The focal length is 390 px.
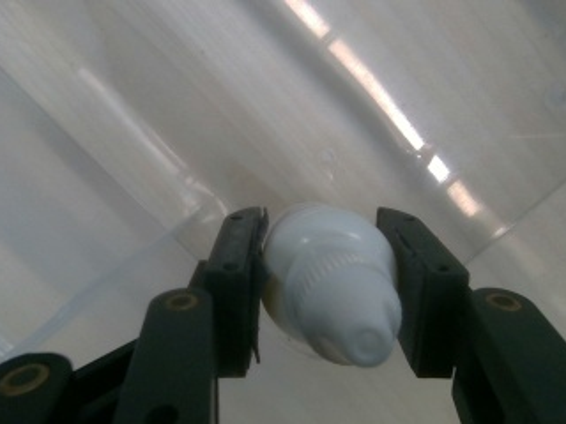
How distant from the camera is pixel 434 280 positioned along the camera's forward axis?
75 millimetres

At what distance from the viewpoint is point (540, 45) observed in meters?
0.147

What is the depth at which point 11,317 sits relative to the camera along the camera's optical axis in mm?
176

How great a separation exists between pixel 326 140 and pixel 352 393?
11.9 centimetres

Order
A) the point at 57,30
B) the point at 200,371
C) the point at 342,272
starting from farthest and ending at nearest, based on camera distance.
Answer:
the point at 57,30 → the point at 342,272 → the point at 200,371

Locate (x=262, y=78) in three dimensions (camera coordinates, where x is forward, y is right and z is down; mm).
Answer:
(151, -8, -52)

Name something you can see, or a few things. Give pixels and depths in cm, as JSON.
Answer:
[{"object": "white capped tube", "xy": [331, 287], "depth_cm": 7.3}]

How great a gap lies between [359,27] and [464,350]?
0.399 feet

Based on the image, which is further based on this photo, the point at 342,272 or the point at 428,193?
the point at 428,193

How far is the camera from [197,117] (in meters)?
0.154

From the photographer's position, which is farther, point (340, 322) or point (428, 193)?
point (428, 193)

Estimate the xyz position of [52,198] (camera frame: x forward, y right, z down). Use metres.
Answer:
(0.163, -0.098, -0.006)

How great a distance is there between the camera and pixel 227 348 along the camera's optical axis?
7.7cm

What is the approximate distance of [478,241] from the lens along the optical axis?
0.540 ft

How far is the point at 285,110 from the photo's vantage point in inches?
6.04

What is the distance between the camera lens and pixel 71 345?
17.9 centimetres

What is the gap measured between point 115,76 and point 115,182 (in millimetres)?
43

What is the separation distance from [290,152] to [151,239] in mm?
71
